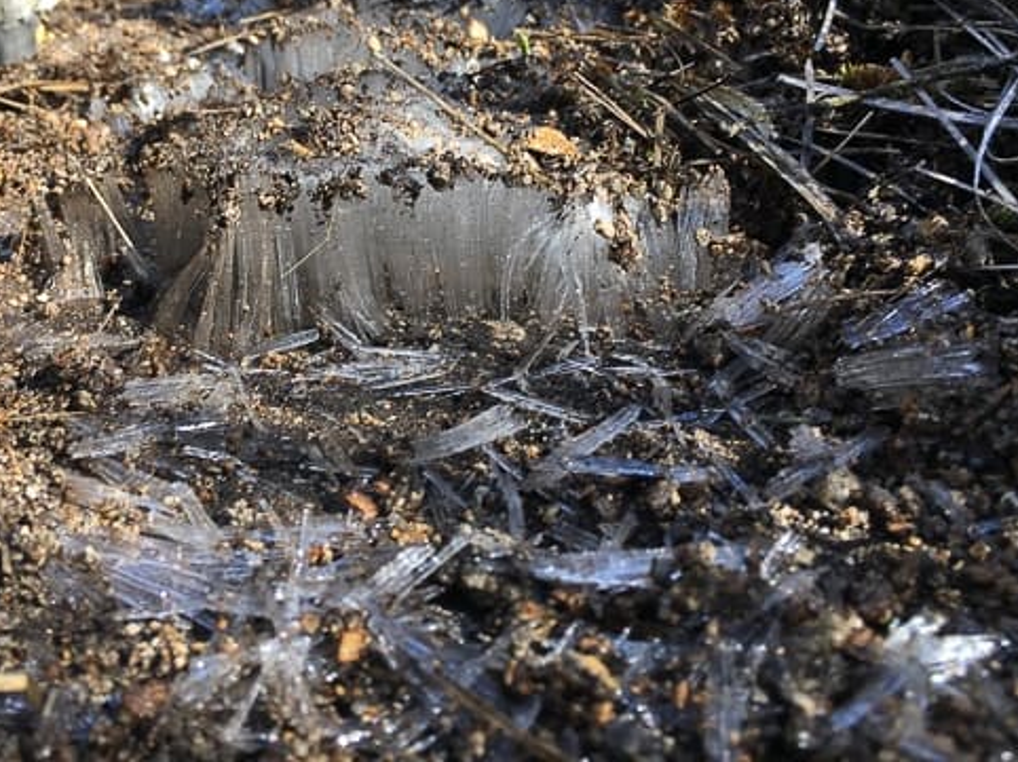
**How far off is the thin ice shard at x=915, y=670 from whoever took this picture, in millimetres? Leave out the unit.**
379

